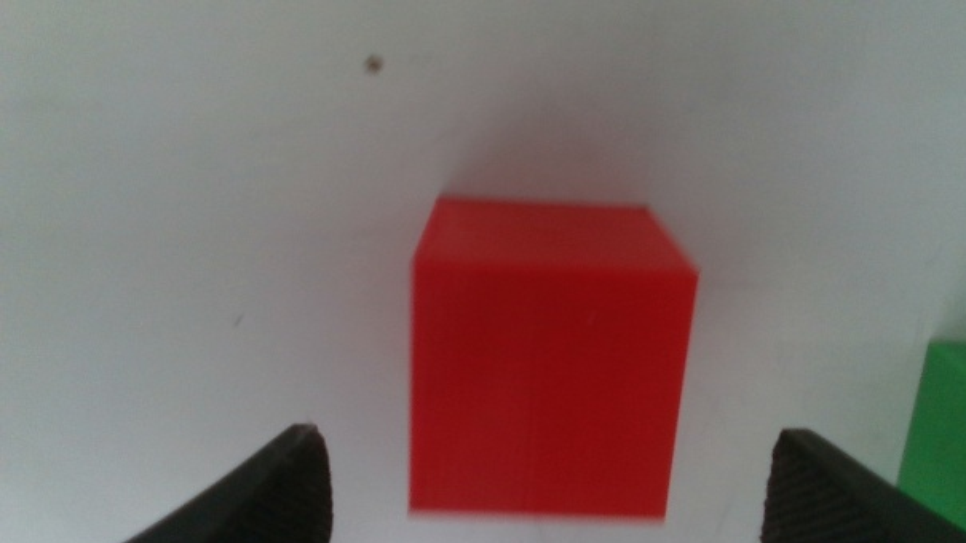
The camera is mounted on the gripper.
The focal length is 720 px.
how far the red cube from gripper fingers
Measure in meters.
0.022
